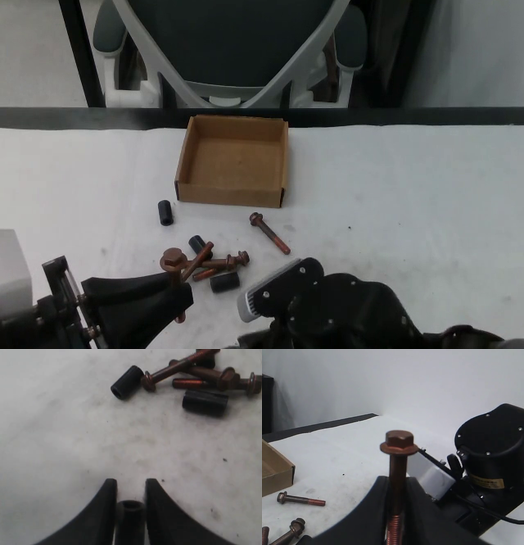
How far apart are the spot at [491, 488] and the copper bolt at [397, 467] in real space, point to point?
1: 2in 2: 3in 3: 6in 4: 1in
3
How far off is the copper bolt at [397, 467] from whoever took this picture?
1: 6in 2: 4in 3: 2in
2
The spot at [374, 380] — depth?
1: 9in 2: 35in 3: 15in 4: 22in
2
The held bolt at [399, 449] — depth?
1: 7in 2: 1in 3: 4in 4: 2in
3
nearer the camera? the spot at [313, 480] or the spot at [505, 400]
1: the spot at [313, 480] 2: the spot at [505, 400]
1
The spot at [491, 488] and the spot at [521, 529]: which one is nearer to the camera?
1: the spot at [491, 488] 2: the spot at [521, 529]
1
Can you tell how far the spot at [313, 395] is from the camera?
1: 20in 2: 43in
2
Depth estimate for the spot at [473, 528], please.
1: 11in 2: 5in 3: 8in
3
